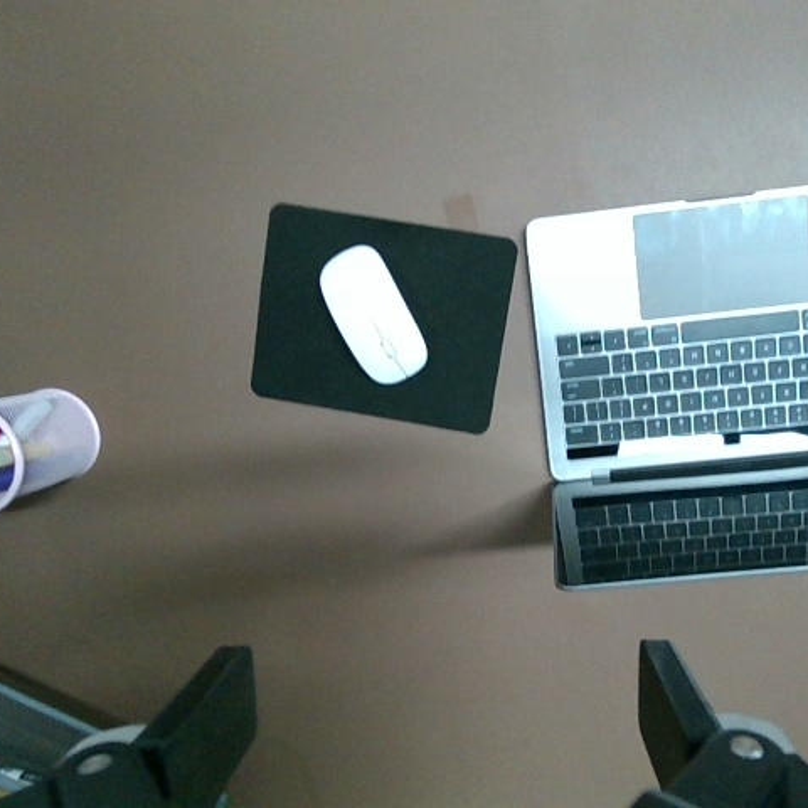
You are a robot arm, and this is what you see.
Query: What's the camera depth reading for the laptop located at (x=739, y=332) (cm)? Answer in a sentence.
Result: Measured from the camera, the laptop located at (x=739, y=332) is 51.2 cm away.
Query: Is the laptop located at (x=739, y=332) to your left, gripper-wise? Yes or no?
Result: no
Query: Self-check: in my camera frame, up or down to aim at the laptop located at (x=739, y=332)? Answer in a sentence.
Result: Pointing the TCP at the laptop located at (x=739, y=332) means moving it in the image up.
